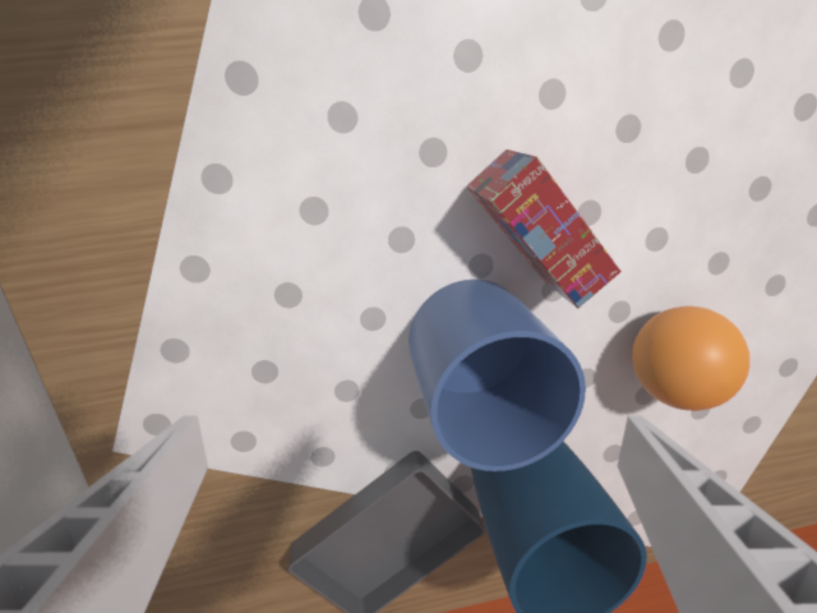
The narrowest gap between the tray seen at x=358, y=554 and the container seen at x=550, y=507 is 1.1 centimetres.
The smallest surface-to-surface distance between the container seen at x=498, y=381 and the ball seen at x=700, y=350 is 6.4 centimetres.
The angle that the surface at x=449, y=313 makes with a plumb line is 1°.
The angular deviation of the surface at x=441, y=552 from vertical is 1°.
